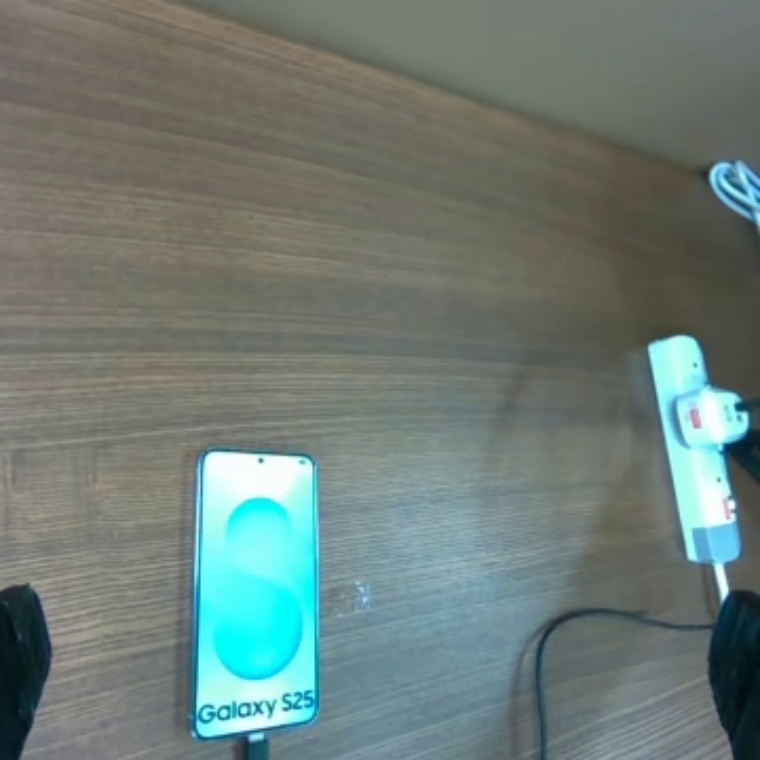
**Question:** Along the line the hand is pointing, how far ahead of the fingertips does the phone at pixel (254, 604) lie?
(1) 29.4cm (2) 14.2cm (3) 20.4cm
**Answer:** 3

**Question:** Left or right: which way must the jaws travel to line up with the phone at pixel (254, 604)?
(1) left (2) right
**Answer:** 1

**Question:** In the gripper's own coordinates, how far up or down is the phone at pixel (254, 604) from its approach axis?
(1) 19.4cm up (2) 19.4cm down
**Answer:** 2

